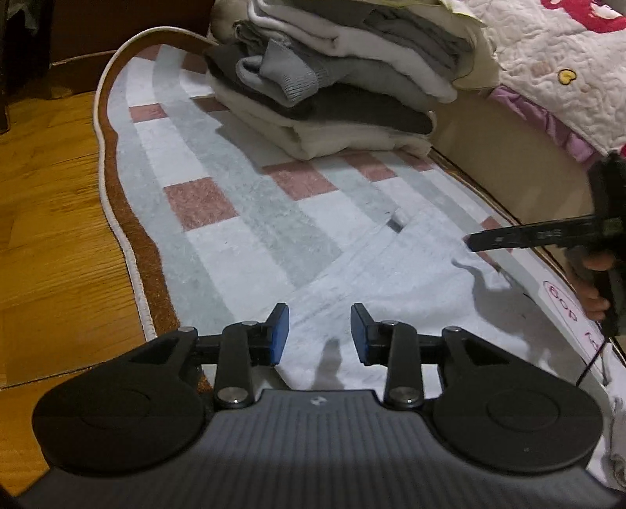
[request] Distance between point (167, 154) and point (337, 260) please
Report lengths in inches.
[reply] about 9.2 inches
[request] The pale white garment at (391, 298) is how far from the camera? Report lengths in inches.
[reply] about 9.7 inches
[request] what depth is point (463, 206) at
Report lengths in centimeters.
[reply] about 43.8 centimeters
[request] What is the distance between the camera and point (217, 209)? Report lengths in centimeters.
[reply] about 26.7 centimeters
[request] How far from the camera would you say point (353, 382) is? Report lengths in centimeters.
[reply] about 17.9 centimeters
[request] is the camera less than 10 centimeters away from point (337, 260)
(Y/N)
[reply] N
